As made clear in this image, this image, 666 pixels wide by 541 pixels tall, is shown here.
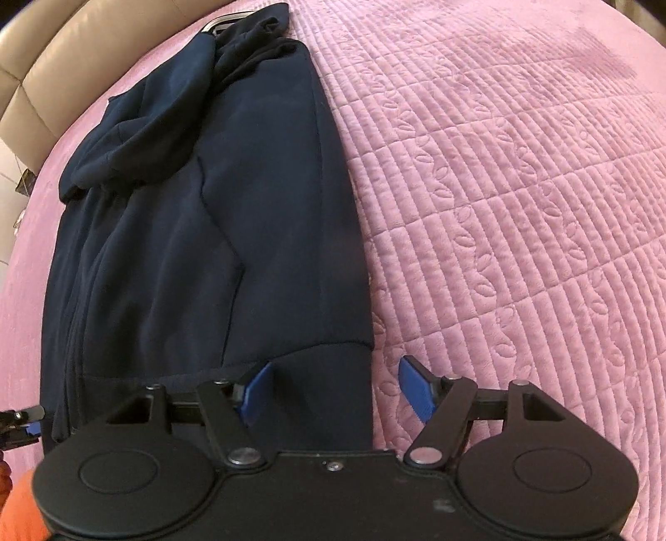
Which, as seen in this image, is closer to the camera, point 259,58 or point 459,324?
point 459,324

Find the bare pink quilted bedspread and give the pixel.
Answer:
(520, 187)

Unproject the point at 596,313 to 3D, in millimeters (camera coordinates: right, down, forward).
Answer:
(144, 11, 128)

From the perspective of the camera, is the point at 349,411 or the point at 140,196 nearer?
the point at 349,411

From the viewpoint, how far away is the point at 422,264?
0.171 m

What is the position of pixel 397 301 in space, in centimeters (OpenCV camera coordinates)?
(3.3, 0.4, 16.9)

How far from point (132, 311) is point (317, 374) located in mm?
165

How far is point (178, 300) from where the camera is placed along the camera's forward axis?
0.631 ft

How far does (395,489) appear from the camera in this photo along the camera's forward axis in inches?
1.90

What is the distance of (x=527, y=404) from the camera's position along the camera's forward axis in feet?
0.259

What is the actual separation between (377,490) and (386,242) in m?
0.150

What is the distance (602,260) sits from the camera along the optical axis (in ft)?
0.435

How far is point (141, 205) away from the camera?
0.228 metres

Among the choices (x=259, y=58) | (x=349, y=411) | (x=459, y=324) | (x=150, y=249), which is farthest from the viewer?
(x=259, y=58)

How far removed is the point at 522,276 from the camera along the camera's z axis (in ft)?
0.495

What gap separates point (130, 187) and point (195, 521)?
31.1cm

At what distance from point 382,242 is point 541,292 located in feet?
0.323

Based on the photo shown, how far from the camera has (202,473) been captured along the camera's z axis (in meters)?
0.049

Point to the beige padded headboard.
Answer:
(62, 70)
